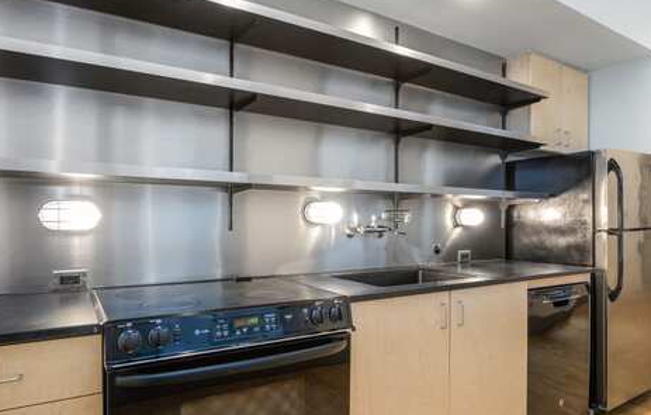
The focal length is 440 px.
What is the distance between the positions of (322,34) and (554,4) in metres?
1.36

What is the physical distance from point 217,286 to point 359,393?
0.74 m

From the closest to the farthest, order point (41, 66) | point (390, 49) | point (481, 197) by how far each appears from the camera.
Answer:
point (41, 66) < point (390, 49) < point (481, 197)

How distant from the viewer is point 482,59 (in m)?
3.09

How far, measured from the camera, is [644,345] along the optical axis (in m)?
2.84

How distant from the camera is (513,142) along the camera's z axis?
2.86 metres

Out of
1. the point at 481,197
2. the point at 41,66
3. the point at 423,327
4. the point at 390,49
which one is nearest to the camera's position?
the point at 41,66

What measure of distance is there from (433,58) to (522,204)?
1325 millimetres

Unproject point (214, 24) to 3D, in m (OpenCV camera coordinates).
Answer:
(-0.49, -0.80, 1.94)

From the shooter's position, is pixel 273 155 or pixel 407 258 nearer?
pixel 273 155

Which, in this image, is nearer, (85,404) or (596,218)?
(85,404)

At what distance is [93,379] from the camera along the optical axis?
1.21 metres

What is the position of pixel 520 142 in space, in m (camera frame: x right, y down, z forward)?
(1.27, -0.42, 2.85)

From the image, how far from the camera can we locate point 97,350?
1.22 metres

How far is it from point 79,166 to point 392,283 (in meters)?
1.68

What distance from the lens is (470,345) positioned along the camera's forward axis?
2015 millimetres

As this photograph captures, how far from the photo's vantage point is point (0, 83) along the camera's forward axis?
1.67 metres

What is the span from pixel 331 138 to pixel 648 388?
2.68 m

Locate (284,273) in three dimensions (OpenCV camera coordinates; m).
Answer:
(-0.21, 0.34, 2.24)

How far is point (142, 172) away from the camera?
1.58 meters

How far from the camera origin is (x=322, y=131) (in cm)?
241

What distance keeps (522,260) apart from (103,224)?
258cm
